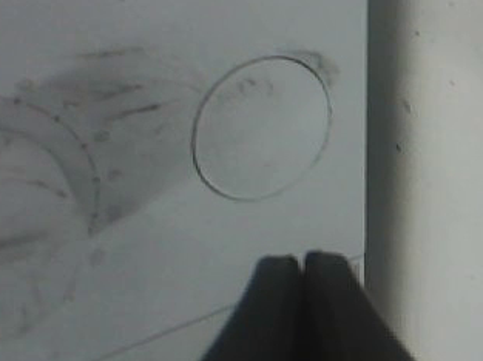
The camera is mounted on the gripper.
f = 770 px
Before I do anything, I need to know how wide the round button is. 3.4 centimetres
